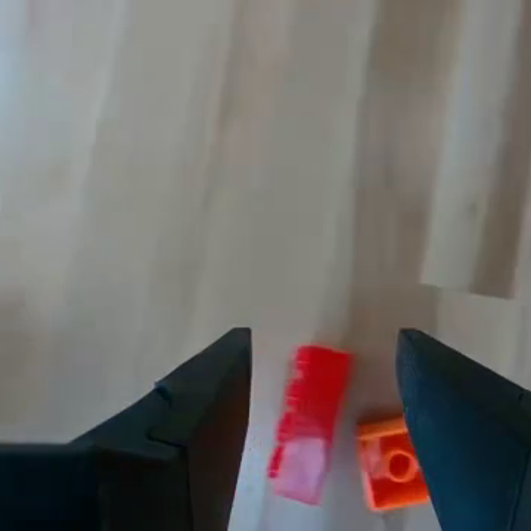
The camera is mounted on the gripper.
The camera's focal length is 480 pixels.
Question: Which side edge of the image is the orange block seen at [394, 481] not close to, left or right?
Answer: left

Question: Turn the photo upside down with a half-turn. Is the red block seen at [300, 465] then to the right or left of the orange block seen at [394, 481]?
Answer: right

